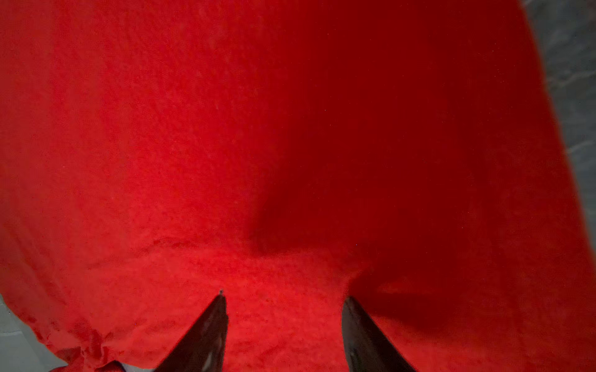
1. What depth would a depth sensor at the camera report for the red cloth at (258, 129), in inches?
3.5 inches
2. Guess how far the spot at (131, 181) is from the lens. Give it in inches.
5.3 inches
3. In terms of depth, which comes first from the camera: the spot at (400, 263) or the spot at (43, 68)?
The spot at (400, 263)
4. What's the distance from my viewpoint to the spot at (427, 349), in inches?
3.5 inches
